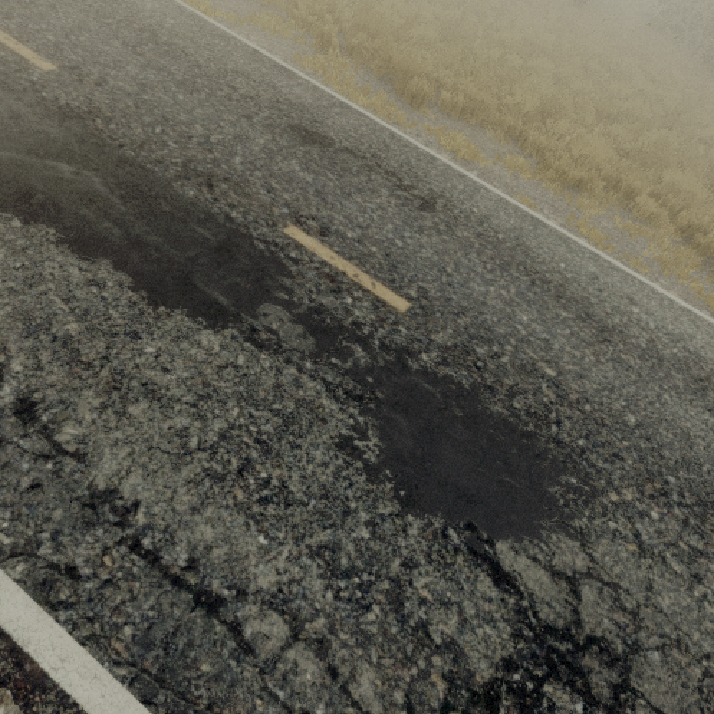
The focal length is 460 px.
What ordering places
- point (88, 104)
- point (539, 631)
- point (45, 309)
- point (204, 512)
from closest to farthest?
point (204, 512) < point (539, 631) < point (45, 309) < point (88, 104)

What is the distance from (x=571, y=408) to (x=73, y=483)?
4.13 meters

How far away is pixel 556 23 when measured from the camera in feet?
53.2

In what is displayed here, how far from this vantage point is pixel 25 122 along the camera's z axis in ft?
14.5

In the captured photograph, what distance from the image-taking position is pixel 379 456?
3.49 meters

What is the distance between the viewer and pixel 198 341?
141 inches

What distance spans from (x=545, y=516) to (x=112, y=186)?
4809 millimetres

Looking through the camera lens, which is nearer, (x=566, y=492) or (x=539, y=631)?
(x=539, y=631)

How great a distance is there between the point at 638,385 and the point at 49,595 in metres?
5.40

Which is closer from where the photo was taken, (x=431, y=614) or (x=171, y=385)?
(x=431, y=614)

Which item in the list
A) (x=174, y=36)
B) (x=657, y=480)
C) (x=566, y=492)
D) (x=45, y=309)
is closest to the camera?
(x=45, y=309)

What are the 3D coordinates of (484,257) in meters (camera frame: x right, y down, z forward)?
(1.52, -1.20, 5.64)

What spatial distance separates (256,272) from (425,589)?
2.93 meters

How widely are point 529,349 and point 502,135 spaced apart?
5824 mm

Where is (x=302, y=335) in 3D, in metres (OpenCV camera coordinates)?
(-0.48, -0.19, 3.94)

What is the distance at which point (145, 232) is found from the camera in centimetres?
407

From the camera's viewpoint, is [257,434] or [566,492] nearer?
[257,434]

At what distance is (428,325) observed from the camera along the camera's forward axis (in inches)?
178

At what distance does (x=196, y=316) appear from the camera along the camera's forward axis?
3.70 m

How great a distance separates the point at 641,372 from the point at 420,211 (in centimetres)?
311

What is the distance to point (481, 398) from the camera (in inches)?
164

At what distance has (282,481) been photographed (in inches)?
123

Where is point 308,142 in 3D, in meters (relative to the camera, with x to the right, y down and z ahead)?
(-0.66, -2.82, 6.00)
